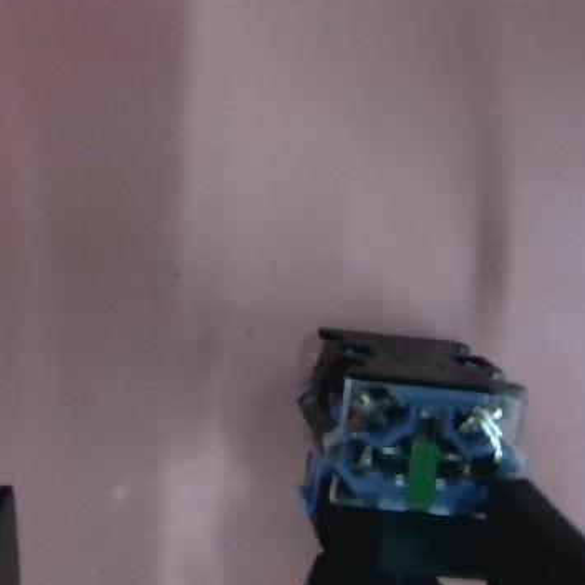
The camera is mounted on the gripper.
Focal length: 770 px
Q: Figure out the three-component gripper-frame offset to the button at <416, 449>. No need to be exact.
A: 3 cm right; 2 cm up; 3 cm back
